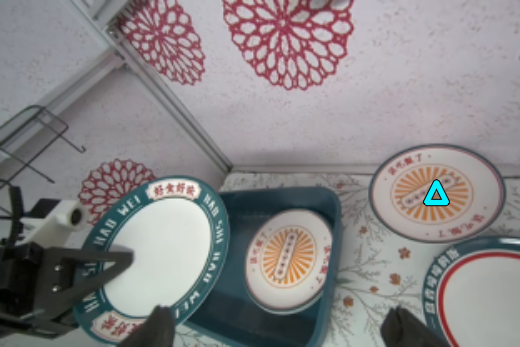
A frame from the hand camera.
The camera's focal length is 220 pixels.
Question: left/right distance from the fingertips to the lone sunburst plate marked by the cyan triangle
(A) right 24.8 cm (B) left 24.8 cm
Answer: (A)

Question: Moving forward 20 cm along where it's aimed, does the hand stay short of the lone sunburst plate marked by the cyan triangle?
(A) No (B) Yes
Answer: (B)

